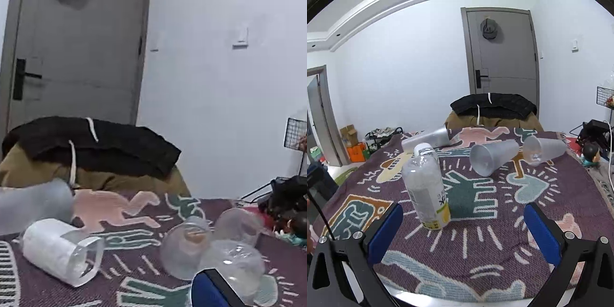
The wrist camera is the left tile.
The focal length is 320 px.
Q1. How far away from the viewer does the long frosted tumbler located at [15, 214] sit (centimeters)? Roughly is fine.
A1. 46 centimeters.

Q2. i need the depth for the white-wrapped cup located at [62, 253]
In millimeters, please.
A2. 363 millimeters.

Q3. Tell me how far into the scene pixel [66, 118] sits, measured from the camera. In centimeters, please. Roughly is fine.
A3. 91 centimeters.

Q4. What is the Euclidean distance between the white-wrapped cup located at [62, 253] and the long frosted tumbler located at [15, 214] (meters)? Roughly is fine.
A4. 0.15 meters.

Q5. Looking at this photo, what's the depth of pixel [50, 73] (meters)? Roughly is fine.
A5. 1.75 meters.

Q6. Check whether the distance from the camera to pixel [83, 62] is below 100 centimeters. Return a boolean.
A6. False

